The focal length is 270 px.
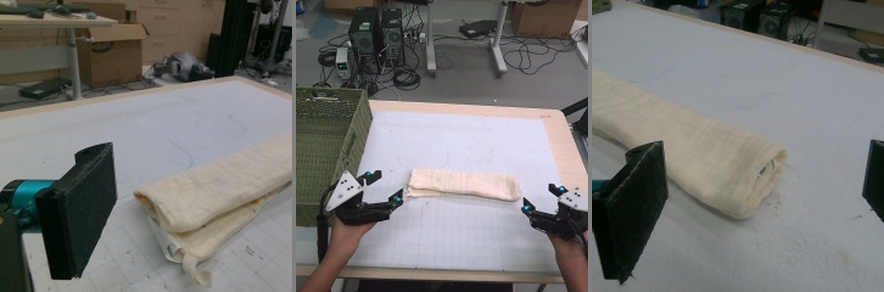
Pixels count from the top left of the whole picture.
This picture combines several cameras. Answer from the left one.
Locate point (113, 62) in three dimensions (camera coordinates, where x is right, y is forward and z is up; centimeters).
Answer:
(-28.3, 247.8, 75.9)

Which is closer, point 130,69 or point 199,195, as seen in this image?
point 199,195

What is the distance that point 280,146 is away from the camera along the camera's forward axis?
0.310 m

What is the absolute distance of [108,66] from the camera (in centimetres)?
247.0

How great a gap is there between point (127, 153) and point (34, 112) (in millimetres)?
188

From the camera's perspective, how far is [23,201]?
0.081 m

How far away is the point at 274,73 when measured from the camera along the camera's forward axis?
3.410 metres

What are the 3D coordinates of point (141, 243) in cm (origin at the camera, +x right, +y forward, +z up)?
(-0.3, 21.3, -7.8)

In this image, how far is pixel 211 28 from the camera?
3.364m

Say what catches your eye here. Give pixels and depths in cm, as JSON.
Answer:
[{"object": "towel", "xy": [234, 183], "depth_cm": 24.6}]

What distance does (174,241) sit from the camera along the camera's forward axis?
194 millimetres

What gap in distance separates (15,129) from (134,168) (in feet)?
0.589

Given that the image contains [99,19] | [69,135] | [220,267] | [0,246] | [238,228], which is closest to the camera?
[0,246]

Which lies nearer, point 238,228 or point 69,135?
point 238,228

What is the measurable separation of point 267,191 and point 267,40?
3.800 meters

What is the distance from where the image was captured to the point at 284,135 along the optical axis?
0.333 metres

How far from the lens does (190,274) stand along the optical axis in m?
0.174

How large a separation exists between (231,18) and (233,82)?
100.9cm
